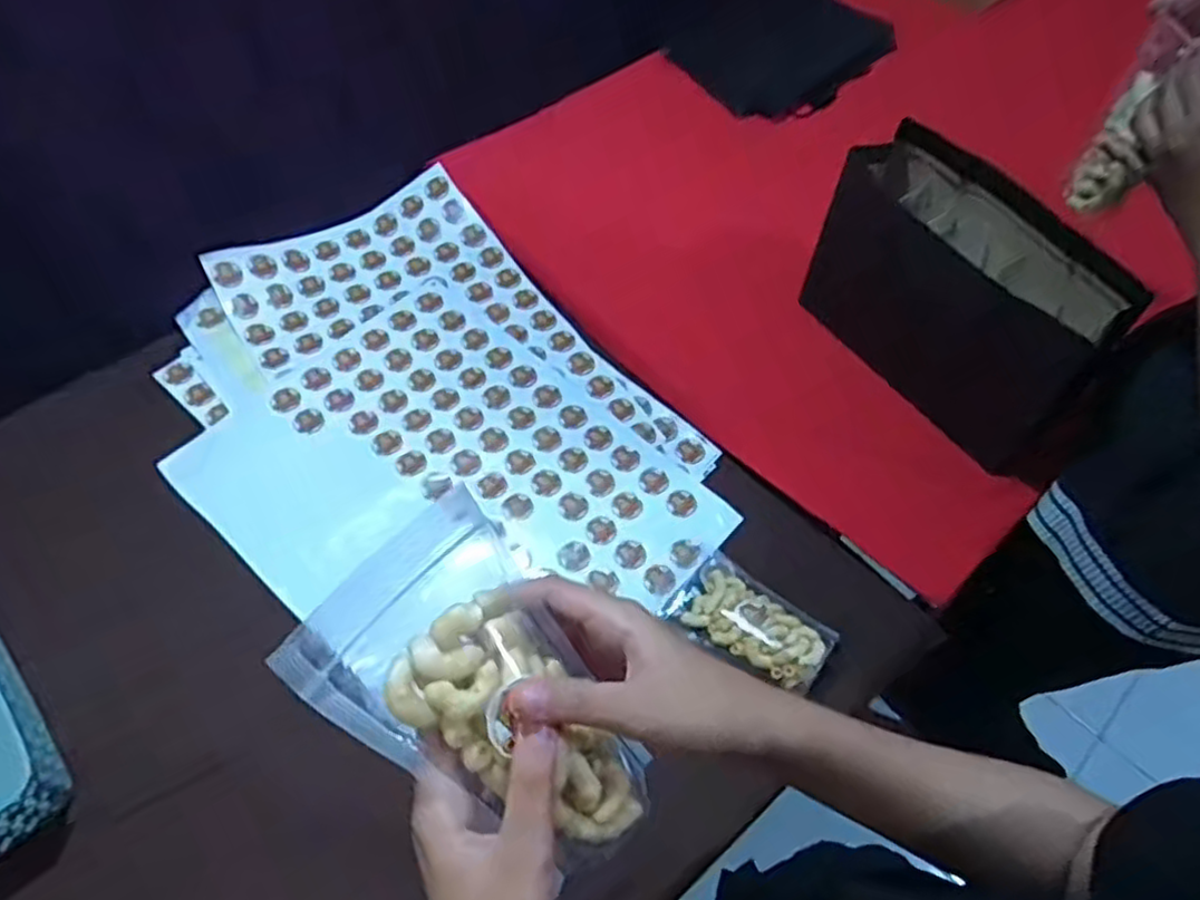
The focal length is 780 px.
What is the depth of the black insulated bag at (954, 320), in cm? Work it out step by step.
Edges: (834, 187), (1089, 387)
Physical size ≈ 32.9 cm
Size in pixels = √((1089 − 834)² + (387 − 187)²) = 324 px
Depth = focal length × physical size / size in pixels = 780 × 32.9 / 324 = 79.2 cm
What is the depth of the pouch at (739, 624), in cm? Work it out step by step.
Edges: (686, 582), (819, 676)
Physical size ≈ 15.1 cm
Size in pixels = √((819 − 686)² + (676 − 582)²) = 163 px
Depth = focal length × physical size / size in pixels = 780 × 15.1 / 163 = 72.3 cm
